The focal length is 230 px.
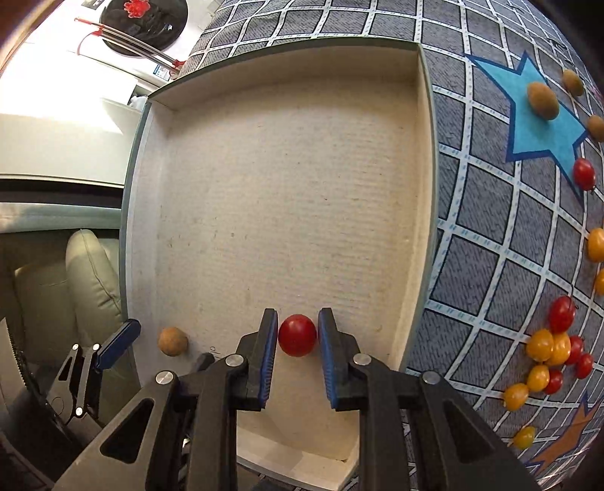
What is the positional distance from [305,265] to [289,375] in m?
0.075

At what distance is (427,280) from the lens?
8.3cm

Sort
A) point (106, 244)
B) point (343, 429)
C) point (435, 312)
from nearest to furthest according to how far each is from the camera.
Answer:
point (435, 312)
point (343, 429)
point (106, 244)

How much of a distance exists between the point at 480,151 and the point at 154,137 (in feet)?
0.810

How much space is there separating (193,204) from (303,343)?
4.95 inches

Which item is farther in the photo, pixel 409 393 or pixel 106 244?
pixel 106 244

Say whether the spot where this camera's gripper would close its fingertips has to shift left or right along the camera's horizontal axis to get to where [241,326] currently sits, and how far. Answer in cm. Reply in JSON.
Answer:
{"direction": "left", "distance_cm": 3.9}

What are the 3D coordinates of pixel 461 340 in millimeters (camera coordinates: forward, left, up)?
(104, -96, -49)

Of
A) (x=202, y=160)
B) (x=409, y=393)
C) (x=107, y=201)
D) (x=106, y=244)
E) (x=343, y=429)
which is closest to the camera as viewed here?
(x=409, y=393)

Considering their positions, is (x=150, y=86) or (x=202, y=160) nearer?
(x=202, y=160)

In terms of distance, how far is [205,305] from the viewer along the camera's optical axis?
6.31 inches

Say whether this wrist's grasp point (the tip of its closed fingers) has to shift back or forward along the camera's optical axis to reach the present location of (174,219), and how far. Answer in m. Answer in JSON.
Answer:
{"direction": "forward", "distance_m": 0.039}

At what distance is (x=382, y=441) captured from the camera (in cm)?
4.1

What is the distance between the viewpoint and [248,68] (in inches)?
4.53

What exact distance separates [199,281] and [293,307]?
7.5 cm

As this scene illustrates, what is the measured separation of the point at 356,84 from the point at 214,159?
0.362 ft

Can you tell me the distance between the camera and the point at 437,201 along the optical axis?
78 millimetres

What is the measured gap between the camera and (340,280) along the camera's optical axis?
4.95 inches

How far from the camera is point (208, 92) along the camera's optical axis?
142 mm

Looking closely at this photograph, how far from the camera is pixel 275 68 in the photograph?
115 mm

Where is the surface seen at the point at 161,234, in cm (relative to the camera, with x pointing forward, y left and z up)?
(17.6, 11.7, 2.0)

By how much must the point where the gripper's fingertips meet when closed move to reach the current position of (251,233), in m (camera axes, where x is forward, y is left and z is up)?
(0.014, 0.029, 0.051)

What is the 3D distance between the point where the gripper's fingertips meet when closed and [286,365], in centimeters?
3.7

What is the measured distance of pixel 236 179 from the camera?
145 millimetres

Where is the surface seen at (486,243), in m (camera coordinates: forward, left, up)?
(0.097, -0.105, 0.008)

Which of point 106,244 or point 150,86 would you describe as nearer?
point 106,244

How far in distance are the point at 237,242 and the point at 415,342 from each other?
126mm
